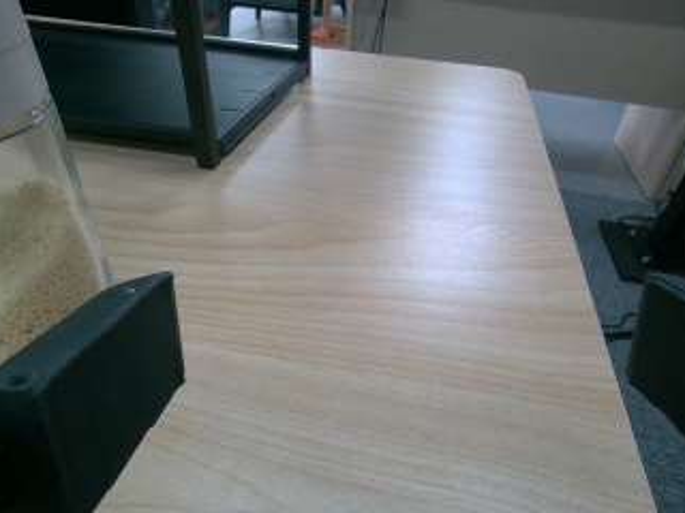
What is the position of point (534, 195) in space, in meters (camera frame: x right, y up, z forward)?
(0.112, 0.036, 0.266)

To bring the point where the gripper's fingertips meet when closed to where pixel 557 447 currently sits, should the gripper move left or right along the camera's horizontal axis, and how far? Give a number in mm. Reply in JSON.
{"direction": "right", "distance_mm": 52}

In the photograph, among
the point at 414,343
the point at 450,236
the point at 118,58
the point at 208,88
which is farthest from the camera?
the point at 118,58

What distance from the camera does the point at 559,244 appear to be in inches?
8.90

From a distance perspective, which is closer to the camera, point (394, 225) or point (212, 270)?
point (212, 270)

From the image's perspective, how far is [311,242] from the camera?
221mm

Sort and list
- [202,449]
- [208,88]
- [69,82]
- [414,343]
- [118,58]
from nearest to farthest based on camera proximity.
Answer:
1. [202,449]
2. [414,343]
3. [208,88]
4. [69,82]
5. [118,58]

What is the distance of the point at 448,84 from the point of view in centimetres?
42.5

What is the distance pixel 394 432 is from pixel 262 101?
0.857ft

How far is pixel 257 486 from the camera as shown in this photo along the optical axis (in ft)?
0.425

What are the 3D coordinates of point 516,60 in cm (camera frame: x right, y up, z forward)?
(57.7, 64.7, 150.3)

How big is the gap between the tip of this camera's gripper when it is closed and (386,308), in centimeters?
7.7

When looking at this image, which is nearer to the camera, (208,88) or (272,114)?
(208,88)

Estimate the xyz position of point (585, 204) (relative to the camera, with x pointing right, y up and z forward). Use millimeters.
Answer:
(858, 185, 1596)

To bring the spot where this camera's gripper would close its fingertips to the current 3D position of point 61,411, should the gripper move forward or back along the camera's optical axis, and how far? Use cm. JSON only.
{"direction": "back", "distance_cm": 5.3}

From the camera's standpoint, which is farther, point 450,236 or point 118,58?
point 118,58

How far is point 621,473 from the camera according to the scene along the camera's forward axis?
134mm

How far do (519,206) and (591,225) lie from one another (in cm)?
143.2

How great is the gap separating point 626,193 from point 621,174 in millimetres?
168

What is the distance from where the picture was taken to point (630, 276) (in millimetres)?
1256

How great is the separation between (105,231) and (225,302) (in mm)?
79

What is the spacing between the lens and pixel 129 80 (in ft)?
1.158

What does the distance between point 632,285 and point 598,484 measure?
1.336 metres

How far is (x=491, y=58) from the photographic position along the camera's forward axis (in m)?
1.514

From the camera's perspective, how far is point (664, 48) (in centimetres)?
140.0

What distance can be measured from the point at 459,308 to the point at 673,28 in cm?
168.5

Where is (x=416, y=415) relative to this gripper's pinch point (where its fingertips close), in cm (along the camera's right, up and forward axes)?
(1.0, -4.5, 3.7)
